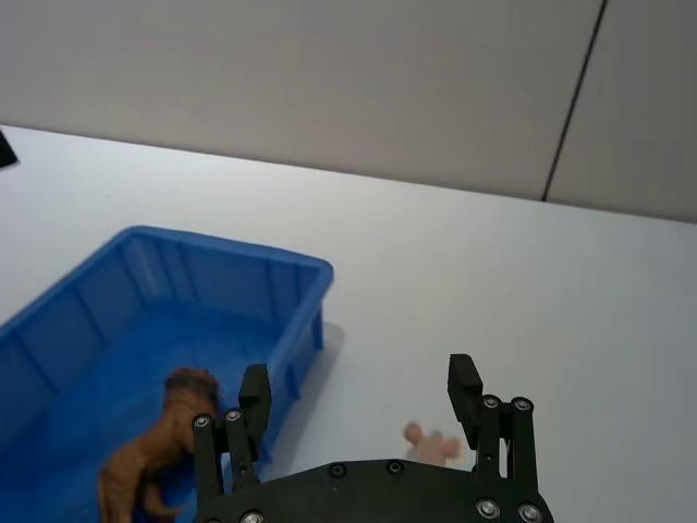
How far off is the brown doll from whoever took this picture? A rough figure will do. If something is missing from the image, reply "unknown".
24cm
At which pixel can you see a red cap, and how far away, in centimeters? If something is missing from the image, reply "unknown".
unknown
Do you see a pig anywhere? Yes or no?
yes
